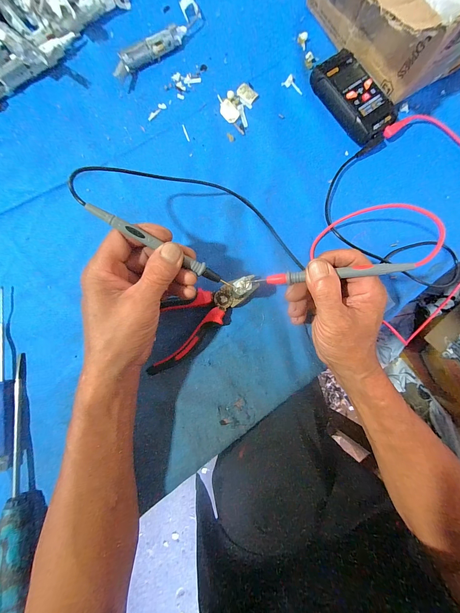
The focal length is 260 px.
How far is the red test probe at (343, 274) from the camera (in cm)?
24.7
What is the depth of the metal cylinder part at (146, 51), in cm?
32.9
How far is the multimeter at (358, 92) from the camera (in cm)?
33.6
